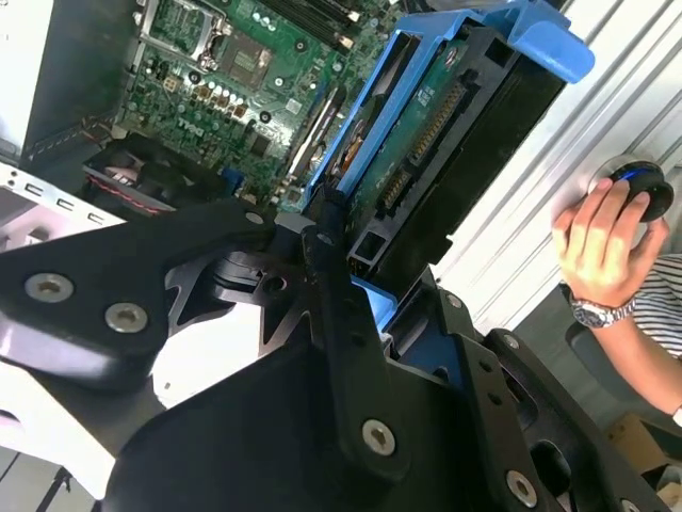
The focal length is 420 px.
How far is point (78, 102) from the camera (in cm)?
33.6
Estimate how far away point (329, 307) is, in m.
0.090
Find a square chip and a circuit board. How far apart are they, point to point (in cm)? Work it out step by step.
Square chip: pixel (247, 59), depth ≈ 39.2 cm
Circuit board: pixel (238, 112), depth ≈ 41.2 cm
Offset across the image ≈ 4.6 cm
Depth offset = 41.2 - 39.2 = 2.0 cm
Total distance = √(offset across the image² + depth offset²) = √(4.6² + 2.0²) = 5.0 cm
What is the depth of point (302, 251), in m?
0.118
